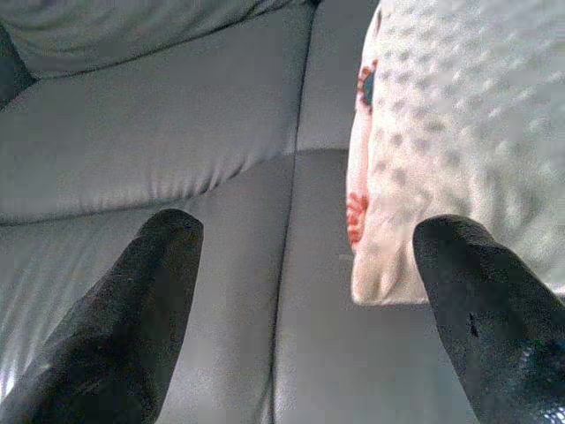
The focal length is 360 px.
Where along the depth axis is pixel [252, 15], counting from the camera (inches)?
Answer: 20.9 inches
Depth order question: does pixel [462, 368] come after pixel [291, 78] going away from the camera?
Answer: No
Let me know the depth of pixel [309, 303]. Use inches.
Answer: 9.4 inches
Is pixel [511, 385] further away from the camera than pixel [147, 53]?
Answer: No
Along the viewing direction, how far away is pixel [67, 186] (inches)?
Answer: 17.5 inches
What distance separates pixel [511, 385] from pixel [291, 78] (inches)?
Answer: 15.1 inches
Distance from pixel [252, 15] to pixel [67, 186] (inches)?
Answer: 13.9 inches
Taking depth into account, what's the distance between pixel [309, 303] and pixel [462, 368] (inches)?
Answer: 6.5 inches
